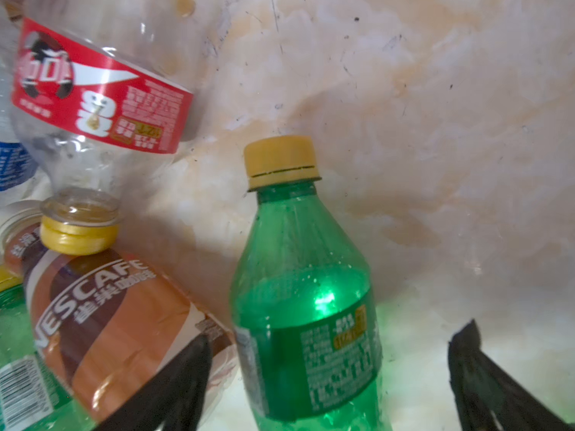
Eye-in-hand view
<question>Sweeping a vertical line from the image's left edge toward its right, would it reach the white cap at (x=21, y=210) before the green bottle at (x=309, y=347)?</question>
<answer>yes</answer>
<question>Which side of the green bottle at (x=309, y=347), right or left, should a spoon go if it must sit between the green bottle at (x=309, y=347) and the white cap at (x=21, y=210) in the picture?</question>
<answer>left</answer>
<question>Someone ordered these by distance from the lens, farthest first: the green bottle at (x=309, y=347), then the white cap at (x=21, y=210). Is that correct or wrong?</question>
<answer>wrong</answer>
